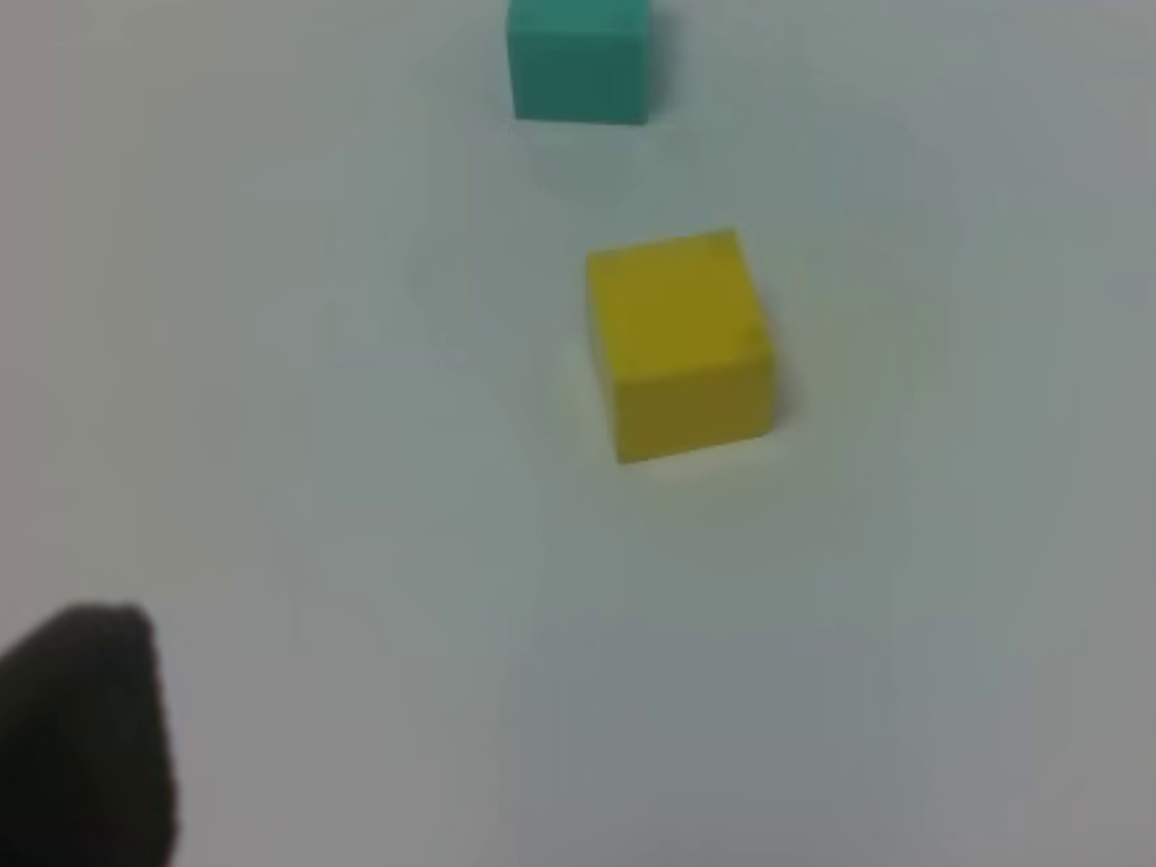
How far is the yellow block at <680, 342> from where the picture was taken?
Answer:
around 39.6 cm
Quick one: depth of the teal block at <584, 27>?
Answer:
around 47.0 cm
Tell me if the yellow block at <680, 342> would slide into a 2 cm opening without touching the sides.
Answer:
no
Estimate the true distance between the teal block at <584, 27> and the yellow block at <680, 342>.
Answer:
around 12.0 cm
